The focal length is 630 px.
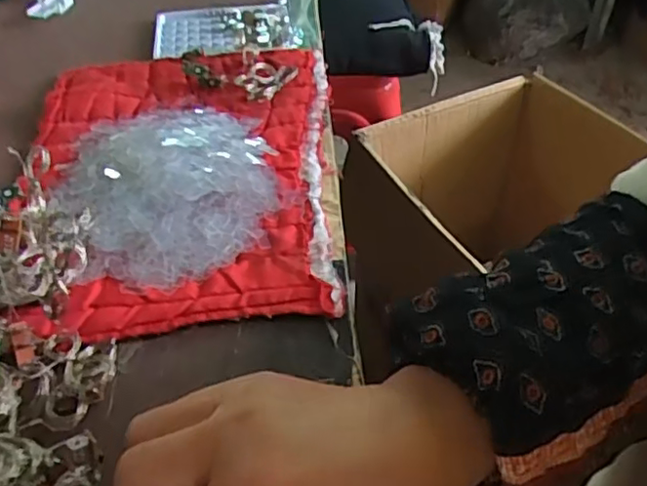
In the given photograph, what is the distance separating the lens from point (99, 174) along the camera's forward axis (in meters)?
0.43

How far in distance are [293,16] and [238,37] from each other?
2.91 inches

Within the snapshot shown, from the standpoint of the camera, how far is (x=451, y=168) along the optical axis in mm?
1007

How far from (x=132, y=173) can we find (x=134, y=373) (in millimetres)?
146

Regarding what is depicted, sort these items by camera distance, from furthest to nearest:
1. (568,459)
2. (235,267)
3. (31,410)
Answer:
1. (235,267)
2. (31,410)
3. (568,459)

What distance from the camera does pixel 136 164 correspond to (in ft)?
1.40

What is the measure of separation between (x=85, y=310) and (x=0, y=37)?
0.38 meters

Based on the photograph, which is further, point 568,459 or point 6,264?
point 6,264

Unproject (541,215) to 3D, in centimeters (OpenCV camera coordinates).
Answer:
(39.1, -5.0, 113.5)

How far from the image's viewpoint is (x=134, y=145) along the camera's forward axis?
43.6cm

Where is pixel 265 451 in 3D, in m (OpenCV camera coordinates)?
(-0.019, 0.068, 0.206)

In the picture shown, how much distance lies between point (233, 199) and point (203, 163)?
0.120ft

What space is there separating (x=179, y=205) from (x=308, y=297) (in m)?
0.11

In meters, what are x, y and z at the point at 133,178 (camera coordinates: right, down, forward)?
(-0.128, -0.044, 0.421)

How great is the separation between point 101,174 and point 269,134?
12.9 cm

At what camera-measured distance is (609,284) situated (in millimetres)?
277

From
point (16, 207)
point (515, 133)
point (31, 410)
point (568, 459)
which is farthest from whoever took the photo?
point (515, 133)

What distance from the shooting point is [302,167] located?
455 millimetres

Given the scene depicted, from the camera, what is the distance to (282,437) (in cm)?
21.0

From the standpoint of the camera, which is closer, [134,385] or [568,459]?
[568,459]

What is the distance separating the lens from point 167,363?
0.35 metres

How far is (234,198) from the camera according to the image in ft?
1.39
